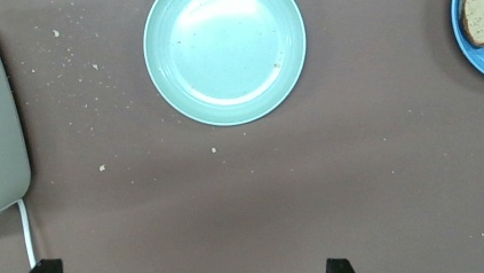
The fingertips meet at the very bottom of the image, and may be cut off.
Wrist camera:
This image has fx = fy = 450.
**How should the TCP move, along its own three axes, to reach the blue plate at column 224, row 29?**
right by 0.010 m, up by 0.116 m, forward by 0.403 m

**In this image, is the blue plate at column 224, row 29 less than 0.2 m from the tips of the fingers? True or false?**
false

